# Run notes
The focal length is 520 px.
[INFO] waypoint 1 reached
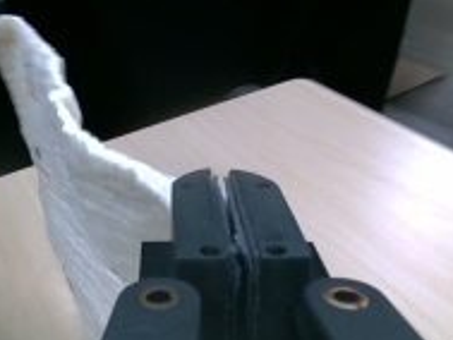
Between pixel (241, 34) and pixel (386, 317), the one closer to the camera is pixel (386, 317).
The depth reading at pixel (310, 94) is 0.785 metres.
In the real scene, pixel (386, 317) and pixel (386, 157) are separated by 0.596 metres, point to point.
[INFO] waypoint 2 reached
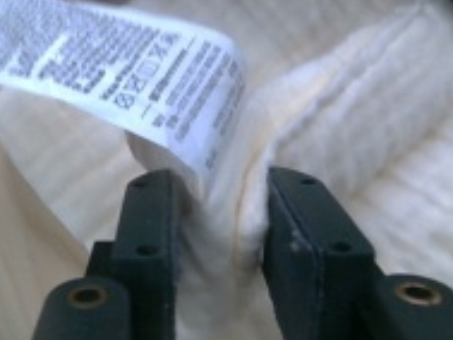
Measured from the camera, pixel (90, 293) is 0.070 metres away.
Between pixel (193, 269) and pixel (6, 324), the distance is 0.067 metres.
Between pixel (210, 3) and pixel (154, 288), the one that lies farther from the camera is pixel (210, 3).
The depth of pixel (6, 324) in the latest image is 0.137 metres.
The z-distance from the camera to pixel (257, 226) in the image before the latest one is 0.089 metres.
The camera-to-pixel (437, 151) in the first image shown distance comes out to 0.645 metres.
